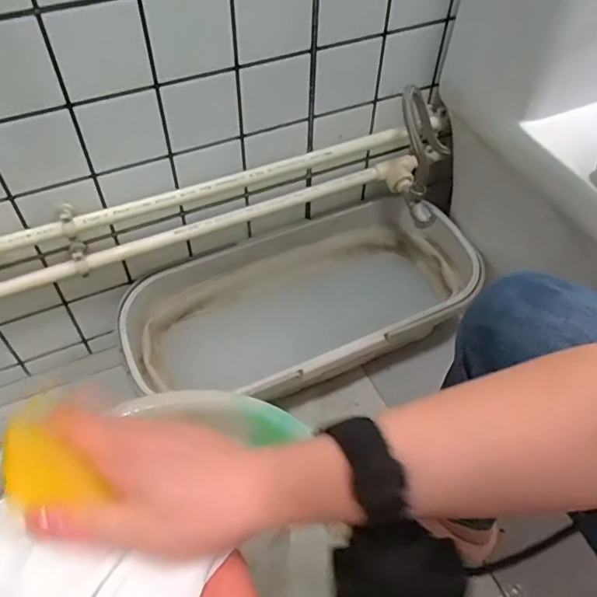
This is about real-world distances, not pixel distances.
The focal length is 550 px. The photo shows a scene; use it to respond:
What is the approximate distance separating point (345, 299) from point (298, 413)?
23.0cm

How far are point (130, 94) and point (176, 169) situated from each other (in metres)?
0.121

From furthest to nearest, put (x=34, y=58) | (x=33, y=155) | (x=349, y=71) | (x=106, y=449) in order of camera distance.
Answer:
(x=349, y=71) → (x=33, y=155) → (x=34, y=58) → (x=106, y=449)

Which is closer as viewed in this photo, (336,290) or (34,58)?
(34,58)

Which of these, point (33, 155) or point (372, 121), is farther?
point (372, 121)

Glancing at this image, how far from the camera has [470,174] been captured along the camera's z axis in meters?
0.781

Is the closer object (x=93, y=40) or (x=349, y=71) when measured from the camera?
(x=93, y=40)

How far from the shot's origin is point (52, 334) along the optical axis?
831 millimetres

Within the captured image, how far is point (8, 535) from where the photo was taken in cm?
26.0

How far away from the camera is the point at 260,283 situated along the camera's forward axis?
35.89 inches

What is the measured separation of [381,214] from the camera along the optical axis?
927 millimetres

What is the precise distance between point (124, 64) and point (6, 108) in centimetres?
12.9

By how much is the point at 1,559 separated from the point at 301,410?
60.2cm

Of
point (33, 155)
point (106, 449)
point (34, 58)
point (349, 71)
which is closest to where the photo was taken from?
point (106, 449)

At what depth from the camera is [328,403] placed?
2.814 ft

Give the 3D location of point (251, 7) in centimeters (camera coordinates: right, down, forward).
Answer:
(-5.1, -31.8, 60.0)

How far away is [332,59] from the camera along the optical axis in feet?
2.327

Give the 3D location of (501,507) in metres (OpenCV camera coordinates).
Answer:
(0.104, 0.107, 0.282)

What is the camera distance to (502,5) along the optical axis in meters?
0.903

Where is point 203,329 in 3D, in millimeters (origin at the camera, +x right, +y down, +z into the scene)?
(-156, 50, 897)

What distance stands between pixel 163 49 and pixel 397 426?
49.3 centimetres

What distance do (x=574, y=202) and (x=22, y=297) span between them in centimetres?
71.0

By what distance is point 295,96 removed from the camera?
0.710 m
